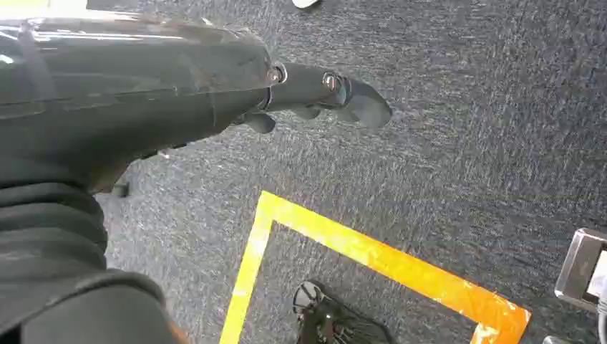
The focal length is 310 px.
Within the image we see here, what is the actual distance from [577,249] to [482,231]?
120mm

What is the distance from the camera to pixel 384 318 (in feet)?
1.925

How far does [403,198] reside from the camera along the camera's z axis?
22.92 inches

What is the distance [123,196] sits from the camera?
1088 millimetres

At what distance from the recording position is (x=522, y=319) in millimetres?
476

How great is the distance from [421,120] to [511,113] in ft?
0.461

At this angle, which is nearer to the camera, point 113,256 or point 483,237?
point 483,237

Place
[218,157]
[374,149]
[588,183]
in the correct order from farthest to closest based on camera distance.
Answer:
[218,157], [374,149], [588,183]

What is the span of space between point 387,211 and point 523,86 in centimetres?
30.5

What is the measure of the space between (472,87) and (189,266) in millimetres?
831

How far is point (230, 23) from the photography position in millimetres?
857

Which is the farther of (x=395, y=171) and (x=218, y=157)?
(x=218, y=157)

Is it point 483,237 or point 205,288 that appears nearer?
point 483,237

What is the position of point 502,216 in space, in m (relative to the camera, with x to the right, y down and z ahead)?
(0.322, 0.069, 0.498)

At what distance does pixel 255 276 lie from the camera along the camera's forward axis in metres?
0.762

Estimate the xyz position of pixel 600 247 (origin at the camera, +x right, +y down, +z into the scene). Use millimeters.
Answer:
(419, 103, 434)

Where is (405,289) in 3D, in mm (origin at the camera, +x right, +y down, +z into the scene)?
(189, 213, 570)

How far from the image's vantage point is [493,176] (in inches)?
20.00

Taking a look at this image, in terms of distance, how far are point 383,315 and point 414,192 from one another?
0.242m

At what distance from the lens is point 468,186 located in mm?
526

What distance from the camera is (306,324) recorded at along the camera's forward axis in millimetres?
608

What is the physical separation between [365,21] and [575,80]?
38.0 centimetres

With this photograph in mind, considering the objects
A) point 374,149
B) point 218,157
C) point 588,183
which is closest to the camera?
point 588,183
